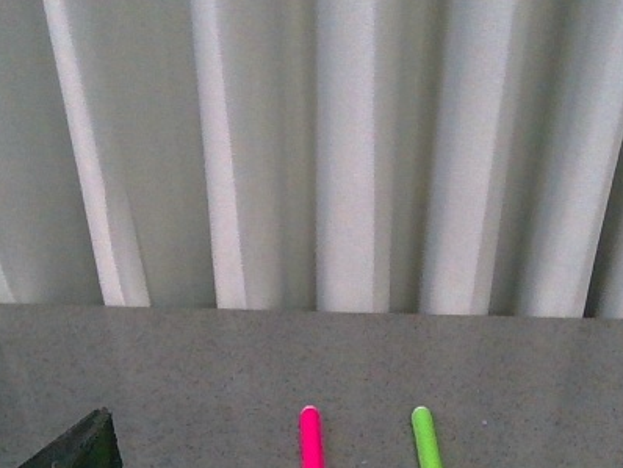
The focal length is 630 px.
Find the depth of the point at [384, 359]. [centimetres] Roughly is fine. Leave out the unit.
58
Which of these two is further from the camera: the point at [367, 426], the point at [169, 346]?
point at [169, 346]
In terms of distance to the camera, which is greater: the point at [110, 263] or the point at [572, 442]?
point at [110, 263]
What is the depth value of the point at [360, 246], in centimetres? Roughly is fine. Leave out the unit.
62
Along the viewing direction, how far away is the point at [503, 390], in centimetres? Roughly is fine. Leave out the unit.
53
